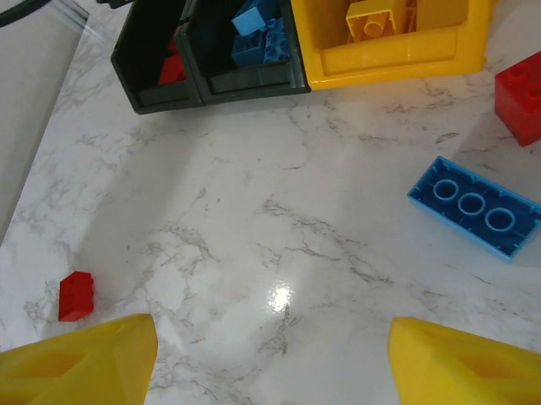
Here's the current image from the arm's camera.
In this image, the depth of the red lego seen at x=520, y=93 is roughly 0.175 metres.
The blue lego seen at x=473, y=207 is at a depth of 0.189 metres.
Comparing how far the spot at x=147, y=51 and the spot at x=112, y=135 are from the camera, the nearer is the spot at x=147, y=51.
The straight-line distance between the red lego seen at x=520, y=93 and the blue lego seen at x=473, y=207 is 0.064 metres.
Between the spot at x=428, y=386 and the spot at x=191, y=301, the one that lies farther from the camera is the spot at x=191, y=301.
